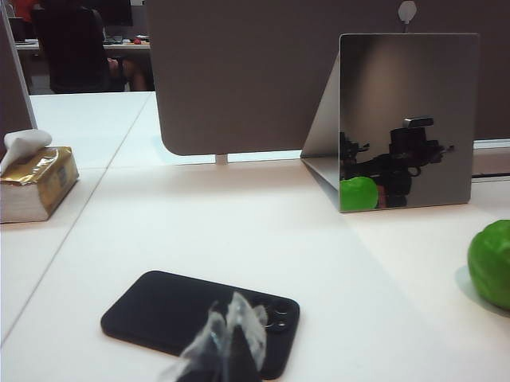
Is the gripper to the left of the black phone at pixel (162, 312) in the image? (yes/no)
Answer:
No.
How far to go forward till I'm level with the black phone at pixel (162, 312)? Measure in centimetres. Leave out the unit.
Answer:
16.1
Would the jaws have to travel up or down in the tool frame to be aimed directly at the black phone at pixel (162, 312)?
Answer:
down
